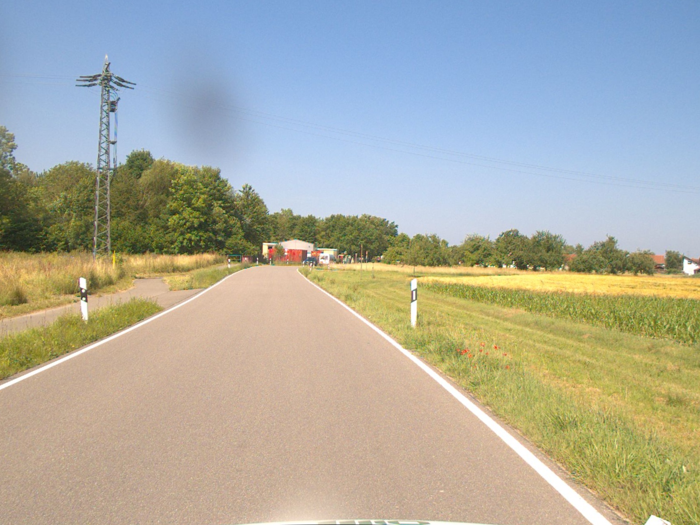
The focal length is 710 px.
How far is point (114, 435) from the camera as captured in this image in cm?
610

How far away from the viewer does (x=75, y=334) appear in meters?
12.9

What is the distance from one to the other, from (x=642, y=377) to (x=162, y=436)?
11.0 metres

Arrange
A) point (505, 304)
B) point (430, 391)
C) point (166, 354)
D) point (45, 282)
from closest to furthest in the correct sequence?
point (430, 391) < point (166, 354) < point (45, 282) < point (505, 304)

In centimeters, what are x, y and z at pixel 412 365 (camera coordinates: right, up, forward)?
(92, -145, 1047)

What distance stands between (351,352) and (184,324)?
6.05 m

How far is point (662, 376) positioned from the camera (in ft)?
48.2

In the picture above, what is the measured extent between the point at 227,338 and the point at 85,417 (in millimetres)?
6850

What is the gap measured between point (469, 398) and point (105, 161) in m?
44.2

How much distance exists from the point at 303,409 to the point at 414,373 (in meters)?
2.73

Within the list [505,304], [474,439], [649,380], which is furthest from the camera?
[505,304]

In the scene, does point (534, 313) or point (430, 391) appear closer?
point (430, 391)

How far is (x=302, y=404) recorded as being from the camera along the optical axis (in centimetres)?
762

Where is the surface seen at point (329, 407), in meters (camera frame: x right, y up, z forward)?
(-0.22, -1.45, 7.43)

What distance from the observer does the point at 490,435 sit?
6315 mm

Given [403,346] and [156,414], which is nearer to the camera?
[156,414]

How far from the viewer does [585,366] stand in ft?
51.2

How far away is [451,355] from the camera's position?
10.4 metres

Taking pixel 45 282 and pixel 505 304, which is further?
pixel 505 304

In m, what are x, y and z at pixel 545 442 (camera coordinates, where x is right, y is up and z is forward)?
(1.60, -1.41, 5.82)

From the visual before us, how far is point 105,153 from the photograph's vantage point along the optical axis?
47.7 m

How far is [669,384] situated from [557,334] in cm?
1041

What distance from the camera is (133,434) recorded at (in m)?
6.24
